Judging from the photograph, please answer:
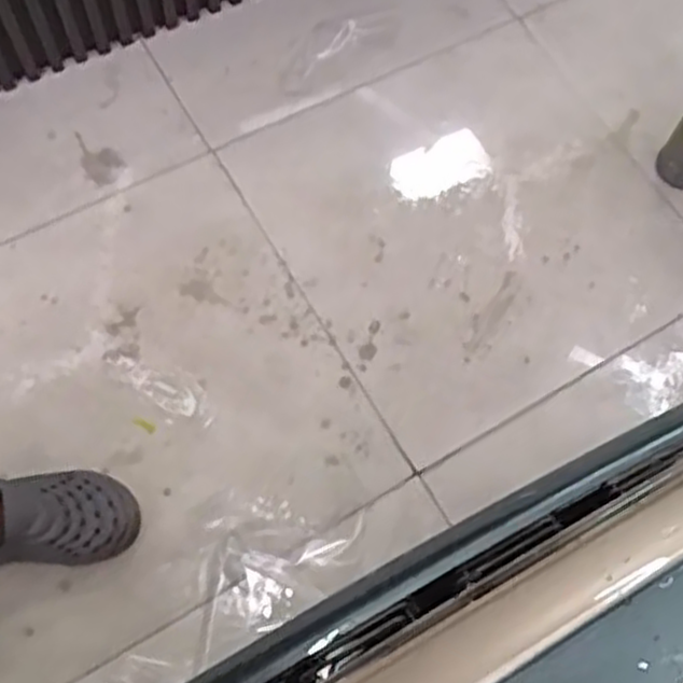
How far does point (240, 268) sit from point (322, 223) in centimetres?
15.6

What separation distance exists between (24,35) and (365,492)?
0.898 meters

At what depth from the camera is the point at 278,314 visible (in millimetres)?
1276

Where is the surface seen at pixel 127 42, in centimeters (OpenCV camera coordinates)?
(-37.4, -52.4, 150.5)

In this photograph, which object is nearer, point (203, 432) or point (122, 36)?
point (203, 432)

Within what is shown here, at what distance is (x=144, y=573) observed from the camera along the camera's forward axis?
1111 mm

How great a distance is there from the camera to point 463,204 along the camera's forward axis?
4.508ft

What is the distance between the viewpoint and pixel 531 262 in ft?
4.369

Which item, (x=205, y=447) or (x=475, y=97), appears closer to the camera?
(x=205, y=447)

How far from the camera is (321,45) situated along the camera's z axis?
160.1 centimetres

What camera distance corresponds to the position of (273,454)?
1.223 meters

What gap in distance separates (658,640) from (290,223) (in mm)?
1145

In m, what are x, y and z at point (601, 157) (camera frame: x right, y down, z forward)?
(0.456, -0.322, 1.462)

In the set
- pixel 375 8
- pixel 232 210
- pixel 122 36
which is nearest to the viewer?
pixel 232 210

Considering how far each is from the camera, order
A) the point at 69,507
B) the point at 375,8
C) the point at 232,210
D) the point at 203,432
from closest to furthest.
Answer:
the point at 69,507
the point at 203,432
the point at 232,210
the point at 375,8

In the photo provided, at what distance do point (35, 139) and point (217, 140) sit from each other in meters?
0.296

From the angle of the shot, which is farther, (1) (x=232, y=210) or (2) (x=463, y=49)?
(2) (x=463, y=49)

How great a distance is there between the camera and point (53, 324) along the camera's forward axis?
49.99 inches

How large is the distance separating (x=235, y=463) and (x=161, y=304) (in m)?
0.274

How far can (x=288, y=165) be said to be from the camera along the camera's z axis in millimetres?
1433

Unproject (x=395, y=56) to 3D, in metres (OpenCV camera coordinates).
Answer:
(0.103, -0.533, 1.582)

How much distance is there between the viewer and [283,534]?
1105 mm

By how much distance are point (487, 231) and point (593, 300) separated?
0.659 feet
